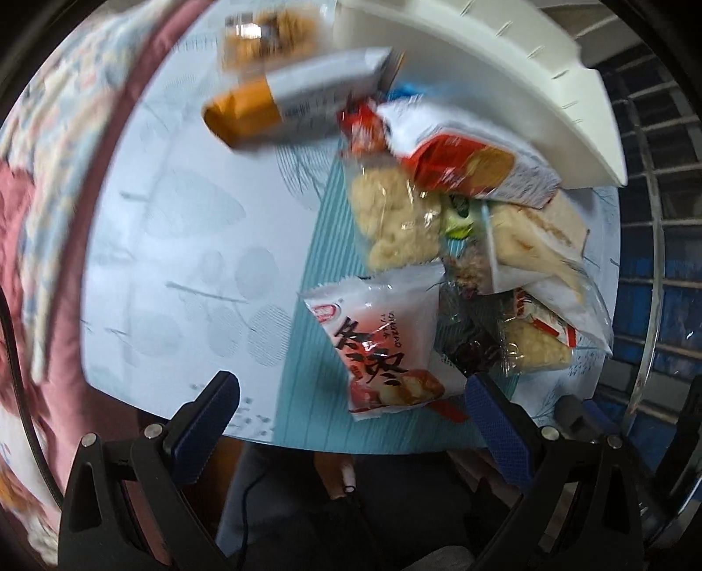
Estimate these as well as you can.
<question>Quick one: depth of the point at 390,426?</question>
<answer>21.8 centimeters</answer>
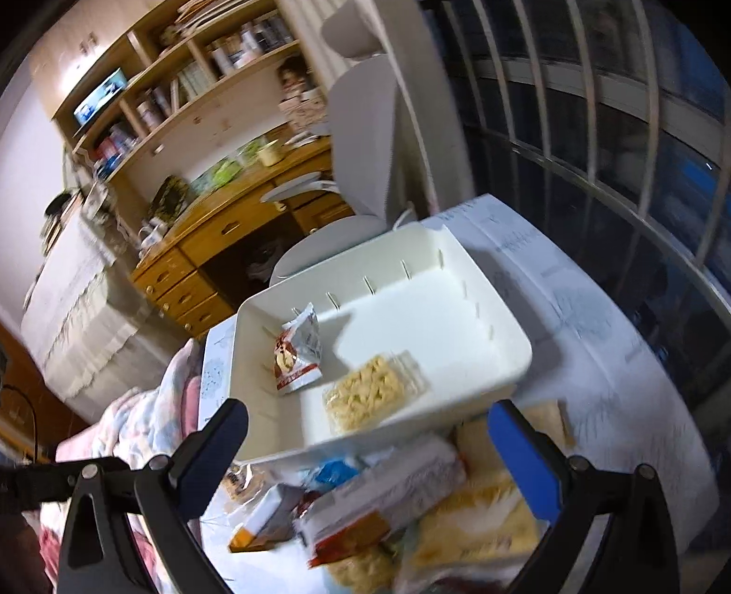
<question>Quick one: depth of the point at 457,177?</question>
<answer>58.3 centimeters</answer>
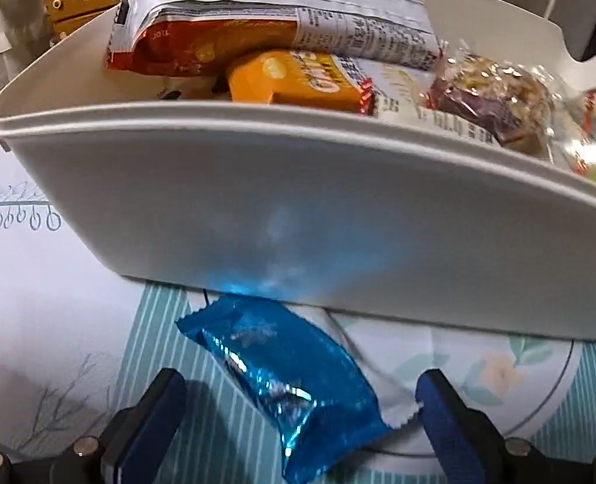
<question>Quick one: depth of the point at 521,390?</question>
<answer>11.8 centimeters</answer>
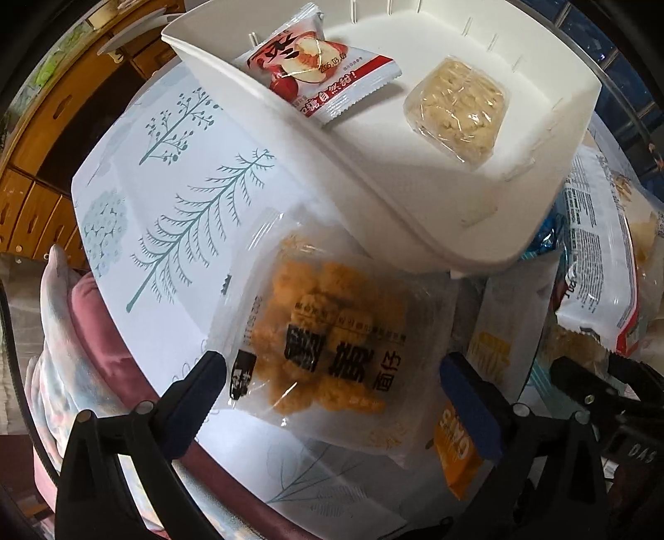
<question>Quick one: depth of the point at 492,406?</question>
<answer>6.6 centimeters</answer>
